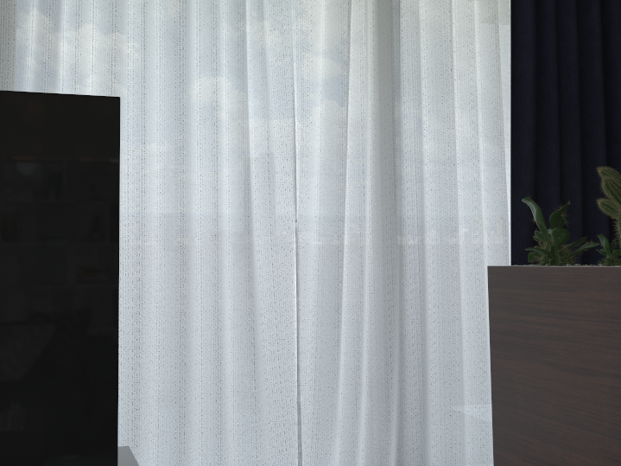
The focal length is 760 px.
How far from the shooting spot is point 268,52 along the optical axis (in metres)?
2.91

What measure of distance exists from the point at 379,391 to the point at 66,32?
178 centimetres

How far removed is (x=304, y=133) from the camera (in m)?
2.92

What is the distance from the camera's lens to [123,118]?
2701 millimetres

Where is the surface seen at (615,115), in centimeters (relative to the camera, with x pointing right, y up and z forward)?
(133, 51, 337)

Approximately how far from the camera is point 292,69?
2.91 m

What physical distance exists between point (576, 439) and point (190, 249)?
55.9 inches

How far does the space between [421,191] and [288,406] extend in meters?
0.99

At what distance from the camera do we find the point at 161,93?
278 cm

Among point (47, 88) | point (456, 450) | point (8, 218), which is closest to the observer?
point (8, 218)

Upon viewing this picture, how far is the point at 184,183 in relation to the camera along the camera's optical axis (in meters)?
2.71

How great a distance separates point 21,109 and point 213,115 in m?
1.49

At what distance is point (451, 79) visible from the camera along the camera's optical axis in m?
3.11

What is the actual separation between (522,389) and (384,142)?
3.96ft

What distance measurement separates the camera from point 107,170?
1373 mm

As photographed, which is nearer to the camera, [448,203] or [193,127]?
[193,127]

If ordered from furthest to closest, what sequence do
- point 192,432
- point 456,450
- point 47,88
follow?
point 456,450 > point 192,432 > point 47,88

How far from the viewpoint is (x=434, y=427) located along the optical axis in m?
3.11

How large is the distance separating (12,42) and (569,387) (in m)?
2.06

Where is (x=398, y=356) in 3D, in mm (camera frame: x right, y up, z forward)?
(345, -484, 3041)

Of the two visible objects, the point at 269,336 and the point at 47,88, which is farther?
the point at 269,336

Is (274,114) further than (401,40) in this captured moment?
No

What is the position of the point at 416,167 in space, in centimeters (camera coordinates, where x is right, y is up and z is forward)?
(43, 26, 308)
